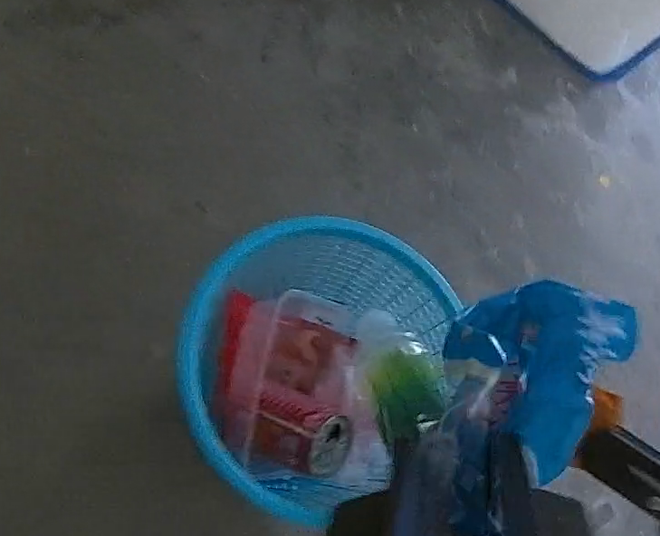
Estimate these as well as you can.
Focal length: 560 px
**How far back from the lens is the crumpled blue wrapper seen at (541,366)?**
11.0 centimeters

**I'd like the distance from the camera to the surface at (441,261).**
75.0 centimeters

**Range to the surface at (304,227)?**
45.9 centimeters

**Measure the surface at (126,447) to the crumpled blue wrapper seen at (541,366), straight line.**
52.4 centimeters

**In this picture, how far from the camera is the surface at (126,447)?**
53.4 centimeters

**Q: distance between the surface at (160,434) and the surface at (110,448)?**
5.9 centimeters

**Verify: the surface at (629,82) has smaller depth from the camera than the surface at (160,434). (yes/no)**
no

